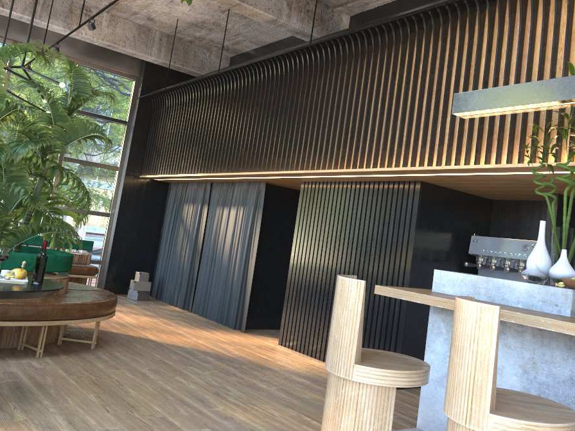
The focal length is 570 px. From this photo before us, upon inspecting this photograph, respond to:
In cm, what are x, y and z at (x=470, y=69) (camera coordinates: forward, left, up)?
(467, -156, 125)

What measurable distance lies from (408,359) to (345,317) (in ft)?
1.65

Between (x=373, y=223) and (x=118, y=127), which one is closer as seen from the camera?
(x=373, y=223)

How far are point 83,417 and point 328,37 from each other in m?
4.23

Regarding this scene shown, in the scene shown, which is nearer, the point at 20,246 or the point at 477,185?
the point at 477,185

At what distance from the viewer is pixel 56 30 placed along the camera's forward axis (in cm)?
902

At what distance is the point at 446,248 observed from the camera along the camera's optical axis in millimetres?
5831

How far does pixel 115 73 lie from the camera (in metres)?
10.2

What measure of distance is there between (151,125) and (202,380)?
631cm

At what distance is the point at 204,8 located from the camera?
8315 mm

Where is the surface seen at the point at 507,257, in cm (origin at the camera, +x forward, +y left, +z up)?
(544, -216, -42)

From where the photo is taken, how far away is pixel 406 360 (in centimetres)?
305

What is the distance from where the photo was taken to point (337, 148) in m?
5.94

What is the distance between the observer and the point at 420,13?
501cm

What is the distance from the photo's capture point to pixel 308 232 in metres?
6.99

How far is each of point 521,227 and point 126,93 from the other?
24.0 ft

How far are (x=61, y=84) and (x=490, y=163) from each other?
476 centimetres

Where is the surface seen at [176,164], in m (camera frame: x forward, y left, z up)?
(9.26, 1.74, 0.81)

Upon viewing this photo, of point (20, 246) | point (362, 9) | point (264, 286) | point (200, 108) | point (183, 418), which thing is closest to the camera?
point (183, 418)

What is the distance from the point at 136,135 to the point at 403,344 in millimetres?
6587

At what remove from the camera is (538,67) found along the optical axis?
405cm

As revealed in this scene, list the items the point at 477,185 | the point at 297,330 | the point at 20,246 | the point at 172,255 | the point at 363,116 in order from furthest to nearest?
the point at 172,255
the point at 297,330
the point at 20,246
the point at 363,116
the point at 477,185
